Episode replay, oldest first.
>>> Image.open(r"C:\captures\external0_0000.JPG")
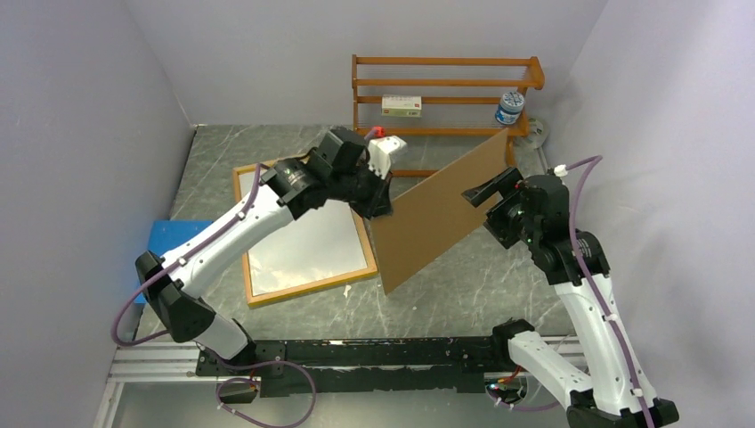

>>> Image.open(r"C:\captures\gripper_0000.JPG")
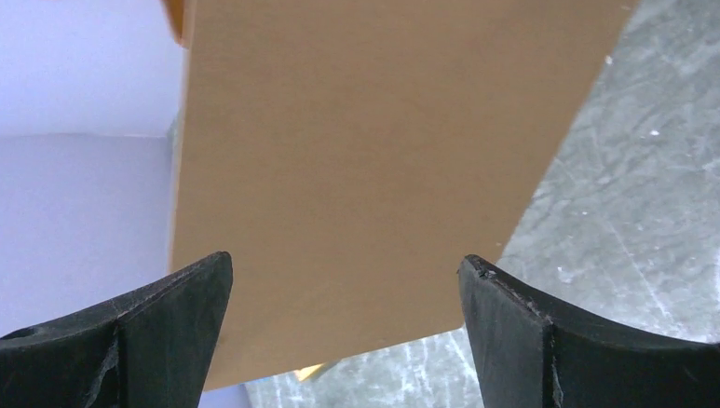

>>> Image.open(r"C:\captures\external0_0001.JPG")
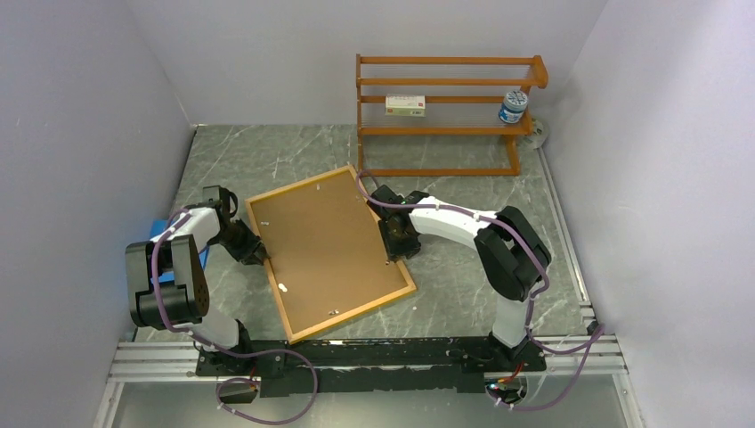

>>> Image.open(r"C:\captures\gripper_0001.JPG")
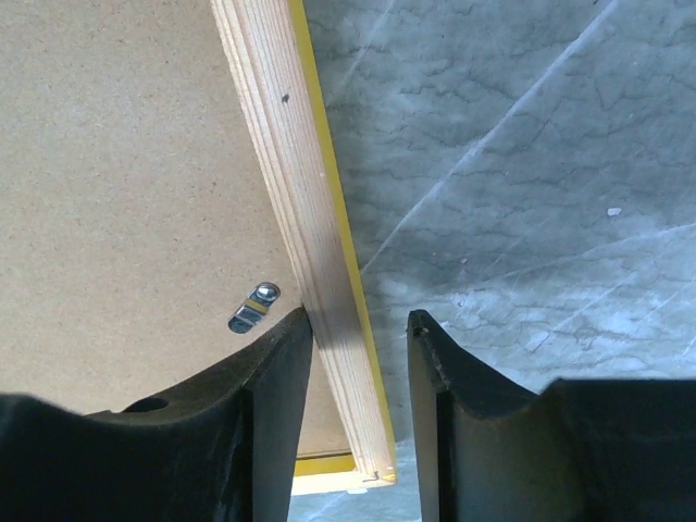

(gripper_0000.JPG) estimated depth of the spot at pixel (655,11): 292 mm.
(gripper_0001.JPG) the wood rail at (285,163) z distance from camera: 117 mm.
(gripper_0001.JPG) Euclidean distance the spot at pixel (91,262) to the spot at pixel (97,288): 10 mm.
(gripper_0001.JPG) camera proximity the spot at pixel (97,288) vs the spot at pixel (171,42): The spot at pixel (171,42).
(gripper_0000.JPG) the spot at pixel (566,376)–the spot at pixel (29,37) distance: 820 mm.
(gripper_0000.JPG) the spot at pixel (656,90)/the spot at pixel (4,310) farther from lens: The spot at pixel (4,310).
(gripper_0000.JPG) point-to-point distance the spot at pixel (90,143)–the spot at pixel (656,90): 1015 mm.
